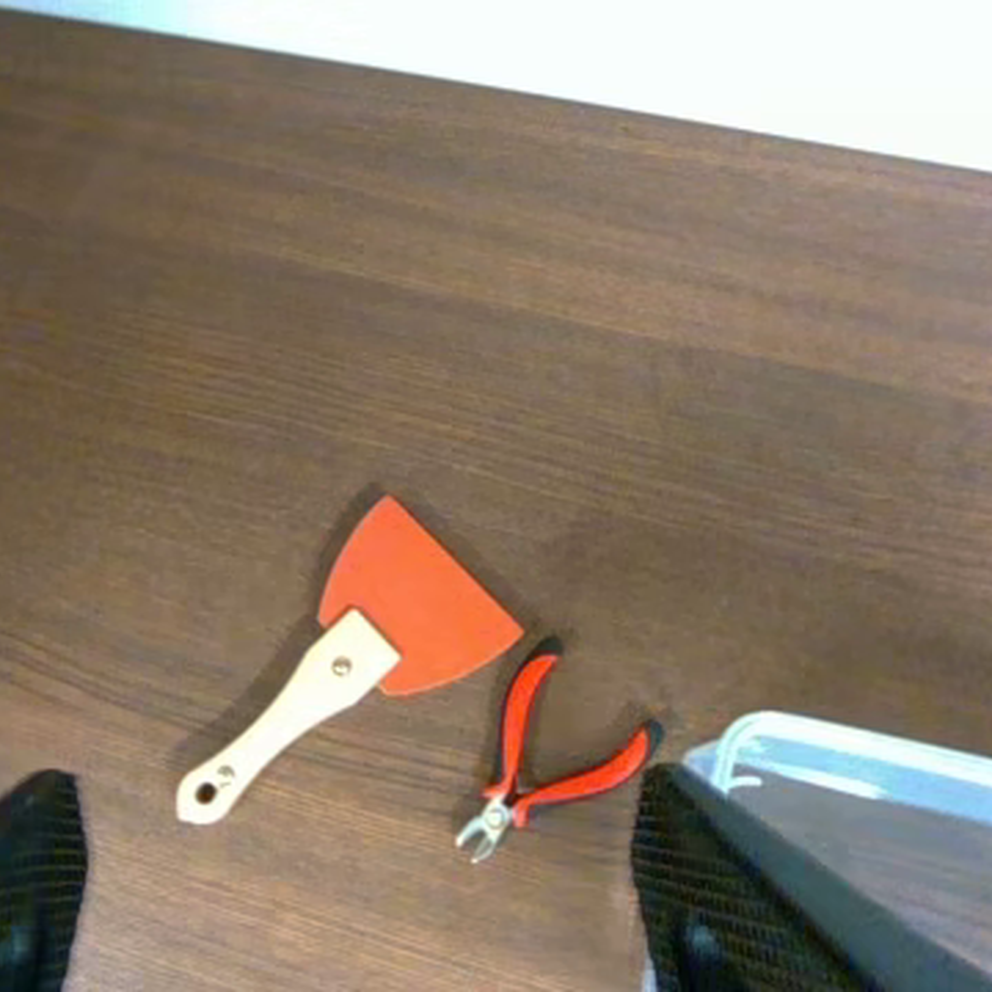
<question>Tell me if the scraper is on the left or right side of the fingertips as seen in the image.</question>
<answer>Right</answer>
<question>Would the gripper's fingertips be past the wooden handle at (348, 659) after a 50 cm push forward? Write 1 for yes and 0 for no.</question>
<answer>1</answer>
<question>Assess: does a 20 cm forward motion of the gripper take the fingertips past the scraper? Write 1 for yes and 0 for no.</question>
<answer>0</answer>
